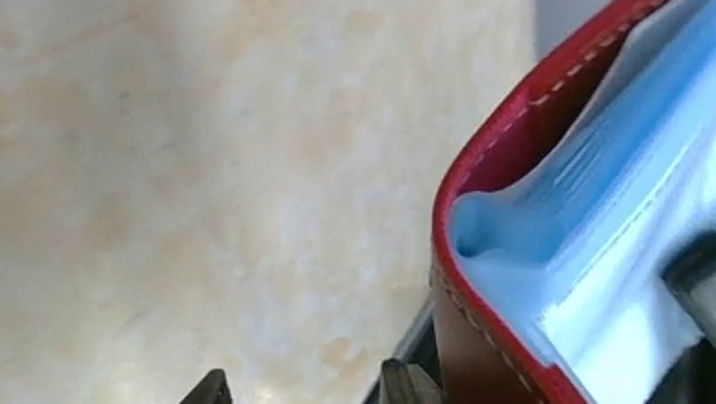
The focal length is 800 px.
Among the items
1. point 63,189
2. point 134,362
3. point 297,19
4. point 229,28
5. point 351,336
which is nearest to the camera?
point 63,189

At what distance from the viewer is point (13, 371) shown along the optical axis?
192 millimetres

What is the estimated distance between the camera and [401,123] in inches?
16.27

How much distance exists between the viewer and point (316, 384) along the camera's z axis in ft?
1.131

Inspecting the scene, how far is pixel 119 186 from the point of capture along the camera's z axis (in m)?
0.224

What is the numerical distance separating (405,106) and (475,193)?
0.955 feet

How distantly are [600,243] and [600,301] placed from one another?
15mm

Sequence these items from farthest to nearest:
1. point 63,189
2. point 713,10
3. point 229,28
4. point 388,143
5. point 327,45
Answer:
1. point 388,143
2. point 327,45
3. point 229,28
4. point 63,189
5. point 713,10

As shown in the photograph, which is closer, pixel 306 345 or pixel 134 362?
pixel 134 362

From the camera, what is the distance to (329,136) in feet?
1.120

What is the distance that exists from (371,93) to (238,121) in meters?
0.111

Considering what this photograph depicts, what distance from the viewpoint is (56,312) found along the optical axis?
0.670 ft

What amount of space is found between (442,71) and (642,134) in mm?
345

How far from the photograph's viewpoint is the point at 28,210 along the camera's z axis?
19.4 cm

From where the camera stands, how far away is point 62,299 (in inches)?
8.10

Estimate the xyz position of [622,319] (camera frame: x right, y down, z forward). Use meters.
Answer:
(0.048, 0.022, 0.148)

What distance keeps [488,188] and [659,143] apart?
26 mm

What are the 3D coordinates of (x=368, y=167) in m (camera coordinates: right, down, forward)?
(0.004, -0.015, 0.379)

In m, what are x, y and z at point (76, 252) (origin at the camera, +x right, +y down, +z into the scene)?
(-0.075, 0.014, 0.210)

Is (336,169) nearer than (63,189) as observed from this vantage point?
No

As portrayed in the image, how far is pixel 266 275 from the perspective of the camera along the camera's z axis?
30.1 cm

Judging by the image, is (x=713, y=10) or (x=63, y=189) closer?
(x=713, y=10)

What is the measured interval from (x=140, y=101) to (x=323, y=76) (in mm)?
115
